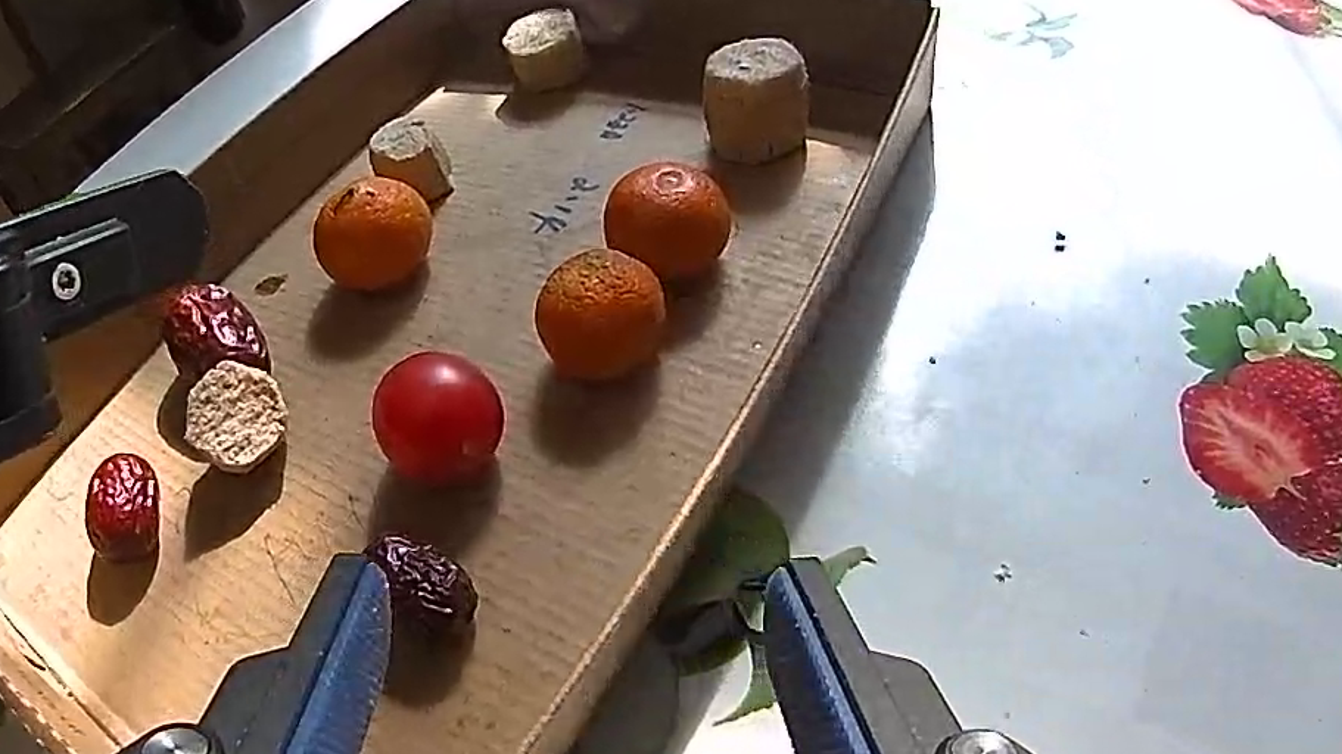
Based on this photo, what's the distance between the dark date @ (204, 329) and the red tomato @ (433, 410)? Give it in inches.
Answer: Just about 3.4 inches.
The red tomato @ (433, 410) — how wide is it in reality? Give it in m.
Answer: I'd say 0.030 meters.
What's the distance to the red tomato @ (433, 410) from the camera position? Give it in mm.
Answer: I'd estimate 195 millimeters.
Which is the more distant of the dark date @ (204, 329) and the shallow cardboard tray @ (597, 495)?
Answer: It would be the dark date.
